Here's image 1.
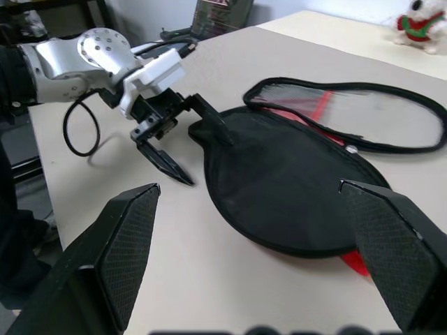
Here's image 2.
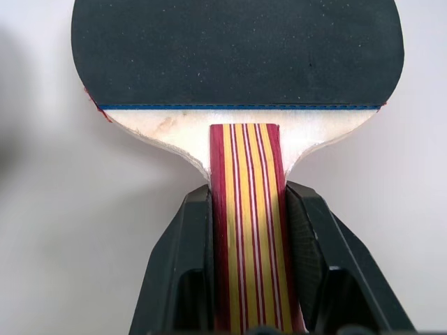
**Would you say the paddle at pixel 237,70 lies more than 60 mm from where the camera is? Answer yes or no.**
yes

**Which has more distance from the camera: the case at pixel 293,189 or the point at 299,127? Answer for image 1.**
the point at 299,127

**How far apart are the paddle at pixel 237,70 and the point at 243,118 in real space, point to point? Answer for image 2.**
19 mm

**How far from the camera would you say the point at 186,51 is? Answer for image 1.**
308 mm

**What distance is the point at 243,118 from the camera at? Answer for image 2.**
99 mm

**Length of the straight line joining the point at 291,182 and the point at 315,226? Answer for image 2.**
26 mm

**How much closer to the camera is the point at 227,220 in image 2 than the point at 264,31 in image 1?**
621 mm

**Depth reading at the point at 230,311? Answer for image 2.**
72 mm

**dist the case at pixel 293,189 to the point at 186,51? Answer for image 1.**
193 mm

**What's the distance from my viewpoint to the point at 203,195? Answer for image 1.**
298 mm

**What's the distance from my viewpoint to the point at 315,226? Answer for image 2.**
66 mm

